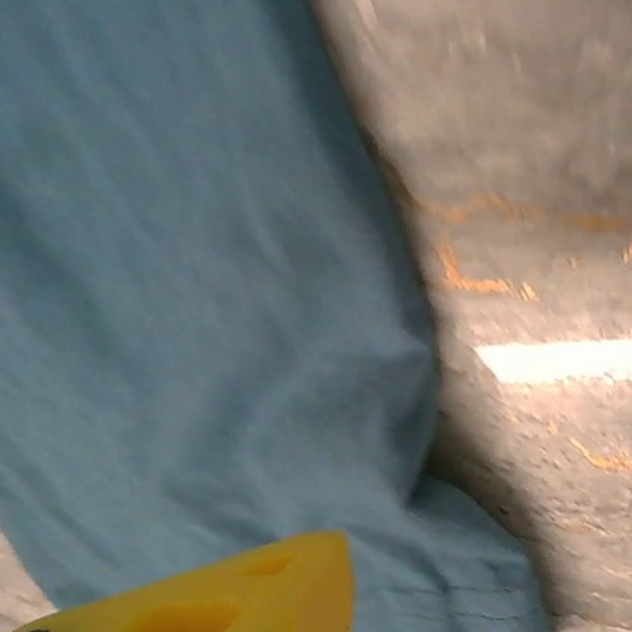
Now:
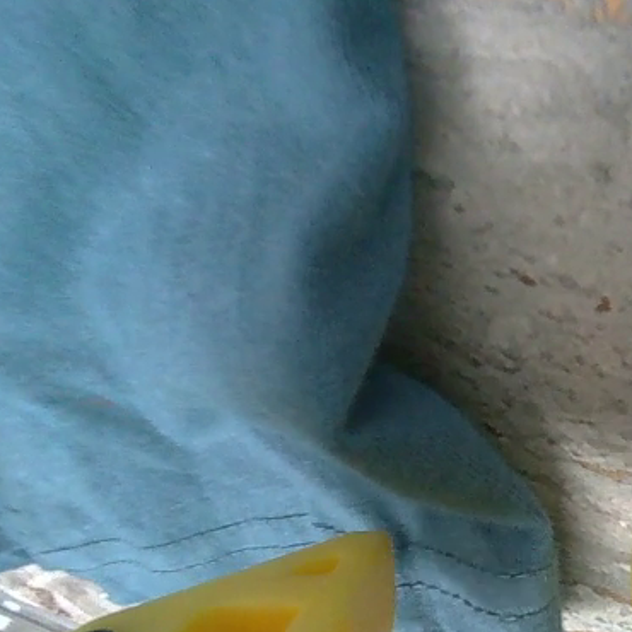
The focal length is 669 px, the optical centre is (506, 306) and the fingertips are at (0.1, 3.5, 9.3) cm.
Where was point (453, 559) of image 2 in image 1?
[476, 591]
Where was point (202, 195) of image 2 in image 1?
[326, 391]
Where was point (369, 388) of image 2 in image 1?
[419, 486]
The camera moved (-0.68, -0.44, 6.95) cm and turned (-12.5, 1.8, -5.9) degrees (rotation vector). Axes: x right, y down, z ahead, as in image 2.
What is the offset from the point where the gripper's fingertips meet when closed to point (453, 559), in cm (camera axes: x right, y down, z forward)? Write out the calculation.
Same point in image 1: (476, 591)
Lens distortion: small
With the camera's turn undone = (476, 591) rotated by (12.5, -1.8, 5.9) degrees = (437, 426)
Shift in y = 426 - 559 = -133 px
Pixels from centre = 426 - 306 = 120 px
Depth = (focal length * move down - pixels from centre * move ahead) / shift = (669 * (-0.44) - 120 * 6.95) / (-133) = (-294.36 - 834) / (-133) = -1128.36 / (-133) = 8.5 cm
Right of the camera = (x - centre x) * depth / focal length = (453 - 506) * 8.5 / 669 = -0.7 cm
Down from the camera = (y - centre y) * depth / focal length = (559 - 306) * 8.5 / 669 = 3.2 cm
From the fingertips = (right, down, depth) - fingertips = (-0.7, 3.2, 8.5) - (0.1, 3.5, 9.3) = (-0.8, -0.3, -0.8) cm
If I closed now, would that point be between the fingertips? yes
